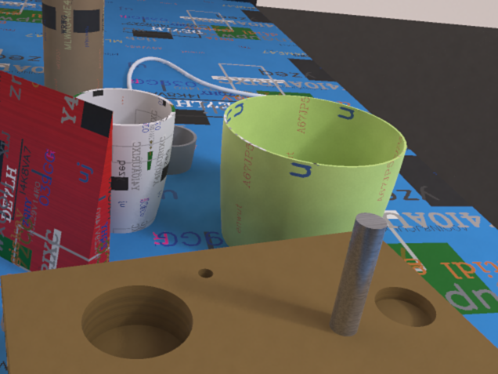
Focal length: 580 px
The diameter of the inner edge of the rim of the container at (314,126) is 11 cm.
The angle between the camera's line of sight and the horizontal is 27 deg.
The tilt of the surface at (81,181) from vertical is 11 deg.
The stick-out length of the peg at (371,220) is 5 cm.
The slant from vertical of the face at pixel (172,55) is 90 deg.
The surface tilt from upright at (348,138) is 4 deg.
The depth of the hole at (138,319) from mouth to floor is 2 cm.
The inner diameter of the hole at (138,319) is 4 cm.
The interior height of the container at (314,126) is 7 cm.
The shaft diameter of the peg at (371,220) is 1 cm.
